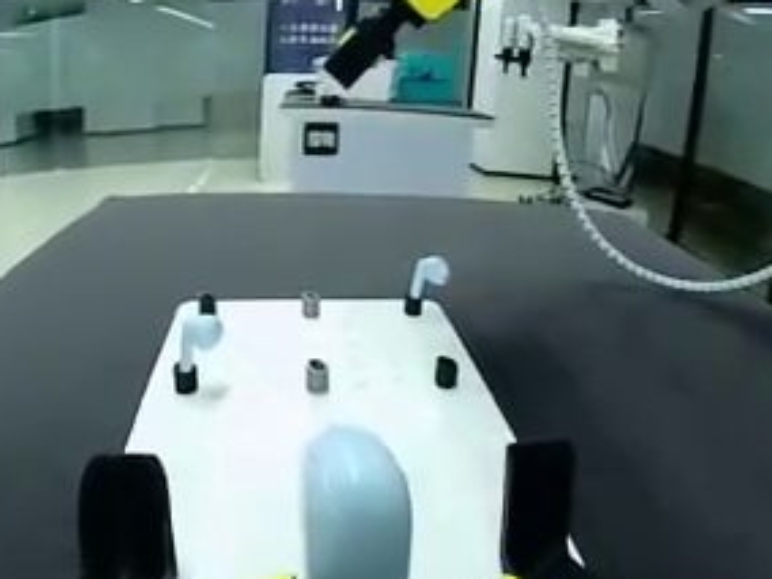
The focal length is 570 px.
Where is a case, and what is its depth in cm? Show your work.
Pixel: (357, 525)
Endpoints: (305, 557), (409, 557)
Apparent span = 409 - 305 = 104 px
Real span ~ 2.0 cm
Distance from the camera = focal length * real span / apparent span = 570 * 2.0 / 104 = 11.0 cm
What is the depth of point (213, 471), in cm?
19.8
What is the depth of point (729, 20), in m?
2.55
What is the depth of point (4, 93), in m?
3.68
